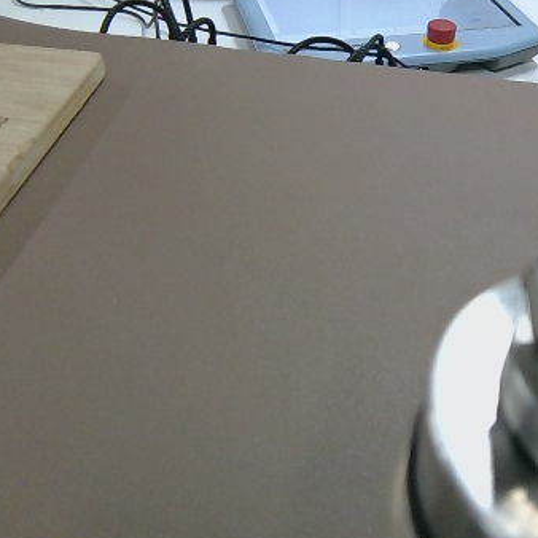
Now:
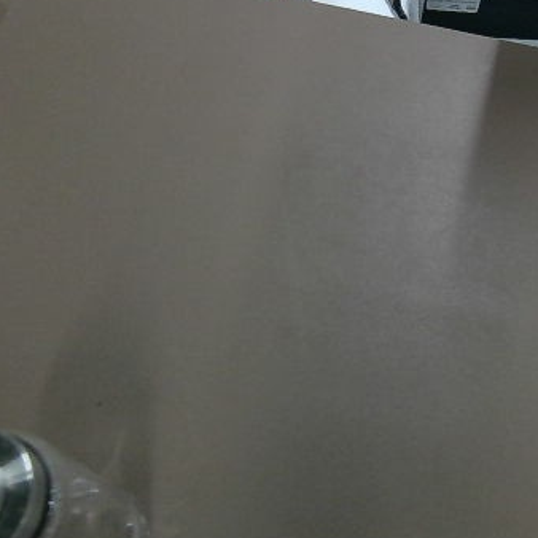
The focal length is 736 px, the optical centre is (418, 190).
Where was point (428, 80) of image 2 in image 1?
out of view
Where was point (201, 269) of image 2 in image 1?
hidden
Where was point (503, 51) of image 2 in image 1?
out of view
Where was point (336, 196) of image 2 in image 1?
out of view
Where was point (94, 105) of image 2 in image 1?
[262, 170]
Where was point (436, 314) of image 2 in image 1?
out of view
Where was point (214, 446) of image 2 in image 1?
out of view
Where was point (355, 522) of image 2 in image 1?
out of view
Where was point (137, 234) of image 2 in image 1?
[365, 302]
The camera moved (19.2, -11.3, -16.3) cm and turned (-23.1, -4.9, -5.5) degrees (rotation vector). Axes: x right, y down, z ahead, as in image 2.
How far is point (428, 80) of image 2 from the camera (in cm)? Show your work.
Same point in image 1: out of view, so can't triangulate
Depth by eye ≈ 57.6 cm
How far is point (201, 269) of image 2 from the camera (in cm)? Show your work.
Same point in image 1: hidden, so can't triangulate
Depth by eye ≈ 47.9 cm
